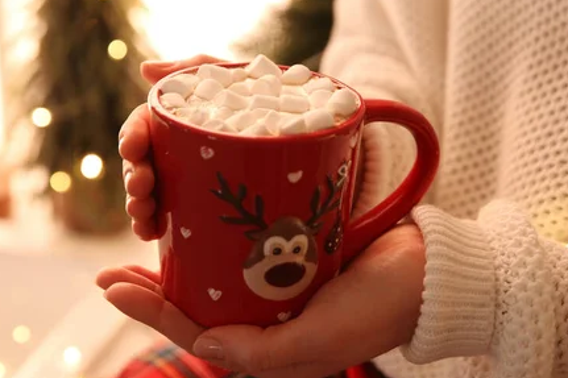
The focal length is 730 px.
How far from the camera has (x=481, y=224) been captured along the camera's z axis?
56cm

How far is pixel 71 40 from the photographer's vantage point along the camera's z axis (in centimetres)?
120

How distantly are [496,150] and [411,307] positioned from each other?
240 millimetres

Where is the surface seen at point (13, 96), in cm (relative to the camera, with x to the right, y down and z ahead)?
(-48, -16, 128)

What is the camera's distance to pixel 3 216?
1437mm

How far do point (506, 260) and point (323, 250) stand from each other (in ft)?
0.48

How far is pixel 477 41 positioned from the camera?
0.68 m

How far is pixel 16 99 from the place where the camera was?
1280mm

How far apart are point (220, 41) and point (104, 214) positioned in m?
0.41

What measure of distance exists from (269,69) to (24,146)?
124cm

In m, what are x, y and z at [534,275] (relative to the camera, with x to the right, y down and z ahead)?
(0.17, 0.06, 0.51)

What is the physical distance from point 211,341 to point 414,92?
1.17 feet

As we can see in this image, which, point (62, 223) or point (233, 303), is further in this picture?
point (62, 223)

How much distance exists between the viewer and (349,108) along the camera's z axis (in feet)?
1.43

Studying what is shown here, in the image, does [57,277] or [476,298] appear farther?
[57,277]

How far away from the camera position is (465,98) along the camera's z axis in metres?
0.69

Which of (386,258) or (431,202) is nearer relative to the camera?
(386,258)

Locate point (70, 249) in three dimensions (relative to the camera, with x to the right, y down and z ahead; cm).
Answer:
(-40, 11, 135)

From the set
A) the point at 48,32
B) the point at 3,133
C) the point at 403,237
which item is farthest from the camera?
the point at 3,133

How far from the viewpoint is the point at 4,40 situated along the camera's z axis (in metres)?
1.56

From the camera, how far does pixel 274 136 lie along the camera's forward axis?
1.33 ft

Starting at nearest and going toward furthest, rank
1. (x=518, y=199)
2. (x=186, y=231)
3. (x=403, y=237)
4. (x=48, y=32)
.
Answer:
1. (x=186, y=231)
2. (x=403, y=237)
3. (x=518, y=199)
4. (x=48, y=32)

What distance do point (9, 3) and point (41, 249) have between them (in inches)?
22.6
